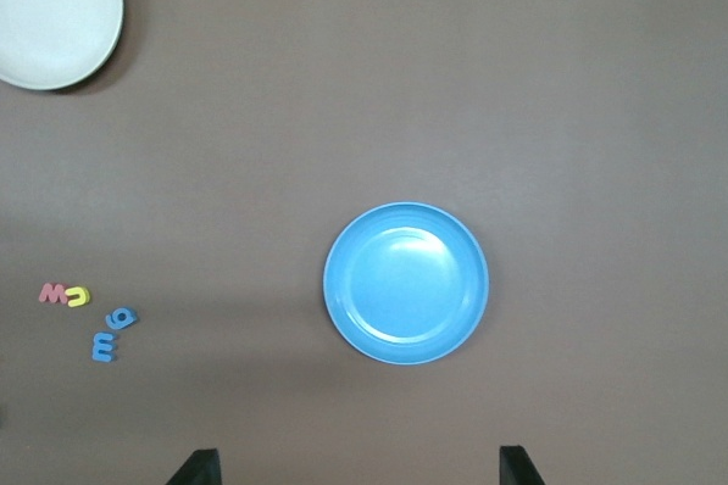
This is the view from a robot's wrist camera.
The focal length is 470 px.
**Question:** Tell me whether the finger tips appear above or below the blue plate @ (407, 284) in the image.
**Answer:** Below

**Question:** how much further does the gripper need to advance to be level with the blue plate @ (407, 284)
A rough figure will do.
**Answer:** 17in

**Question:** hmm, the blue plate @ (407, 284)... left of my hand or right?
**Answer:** Right

